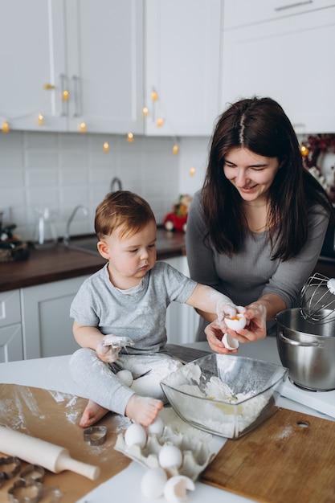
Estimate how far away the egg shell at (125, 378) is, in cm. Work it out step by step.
Opposite edges: (119, 371), (130, 387)
Physical size parallel to the image plane ≈ 3.9 cm
Size in pixels = √((130 - 119)² + (387 - 371)²) = 19 px
Focal length ≈ 500 px
Distance from the camera = focal length × physical size / size in pixels = 500 × 3.9 / 19 = 102.6 cm
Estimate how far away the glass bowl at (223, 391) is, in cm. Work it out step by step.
Opposite edges: (160, 384), (282, 384)
Physical size parallel to the image plane ≈ 23.0 cm
Size in pixels = 282 - 160 = 122 px
Distance from the camera = focal length × physical size / size in pixels = 500 × 23.0 / 122 = 94.3 cm
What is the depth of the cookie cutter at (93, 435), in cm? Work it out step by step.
Opposite edges: (83, 435), (106, 435)
Physical size parallel to the image plane ≈ 4.0 cm
Size in pixels = 106 - 83 = 23 px
Distance from the camera = focal length × physical size / size in pixels = 500 × 4.0 / 23 = 87.0 cm
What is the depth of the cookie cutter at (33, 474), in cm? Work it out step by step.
Opposite edges: (21, 471), (44, 475)
Physical size parallel to the image plane ≈ 3.6 cm
Size in pixels = √((44 - 21)² + (475 - 471)²) = 23 px
Distance from the camera = focal length × physical size / size in pixels = 500 × 3.6 / 23 = 78.3 cm
